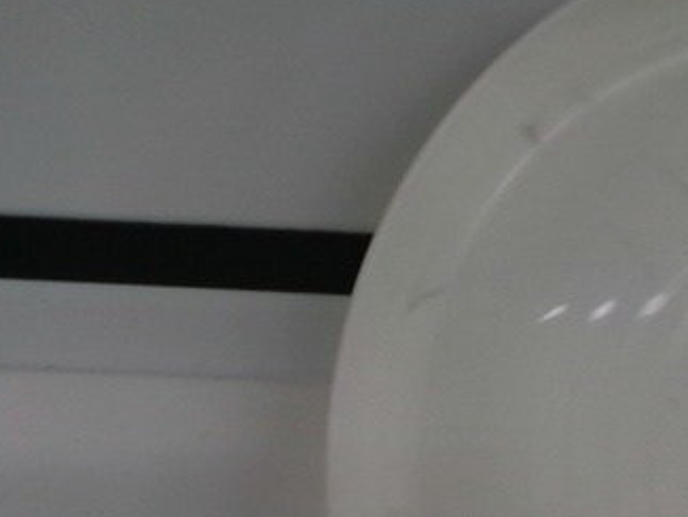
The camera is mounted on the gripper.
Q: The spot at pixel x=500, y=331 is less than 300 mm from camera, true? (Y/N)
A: Y
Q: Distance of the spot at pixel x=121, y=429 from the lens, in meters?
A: 0.187 m
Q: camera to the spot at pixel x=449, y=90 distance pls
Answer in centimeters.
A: 19.2 cm
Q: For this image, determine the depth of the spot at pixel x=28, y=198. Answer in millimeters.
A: 197 mm
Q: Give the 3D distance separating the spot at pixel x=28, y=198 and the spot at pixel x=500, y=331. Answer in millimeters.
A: 99 mm
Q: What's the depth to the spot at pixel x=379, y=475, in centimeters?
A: 18.4 cm
